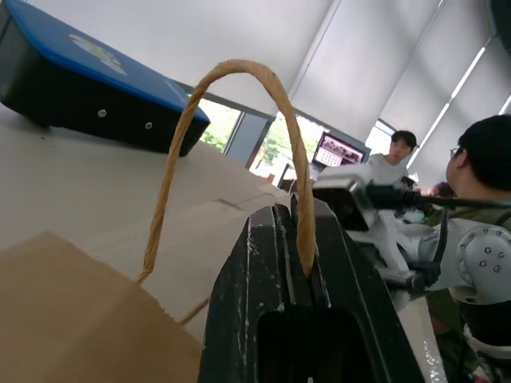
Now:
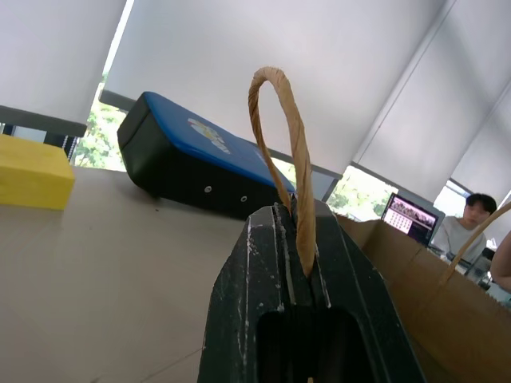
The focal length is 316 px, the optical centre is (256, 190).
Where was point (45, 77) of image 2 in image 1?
out of view
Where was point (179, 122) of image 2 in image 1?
[55, 35]
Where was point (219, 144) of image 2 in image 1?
[112, 64]
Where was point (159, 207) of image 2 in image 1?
[46, 136]
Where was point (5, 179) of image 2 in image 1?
out of view
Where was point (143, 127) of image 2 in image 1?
[7, 38]
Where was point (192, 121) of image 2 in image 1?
[75, 37]
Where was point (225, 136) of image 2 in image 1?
[124, 60]
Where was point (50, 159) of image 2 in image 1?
out of view
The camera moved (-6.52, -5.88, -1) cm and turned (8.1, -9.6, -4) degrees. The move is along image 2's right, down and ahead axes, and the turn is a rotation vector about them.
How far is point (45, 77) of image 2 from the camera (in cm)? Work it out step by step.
In image 1: out of view, so can't triangulate
Depth ≈ 53.3 cm
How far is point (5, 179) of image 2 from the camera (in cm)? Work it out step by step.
In image 1: out of view, so can't triangulate
Depth ≈ 34.6 cm
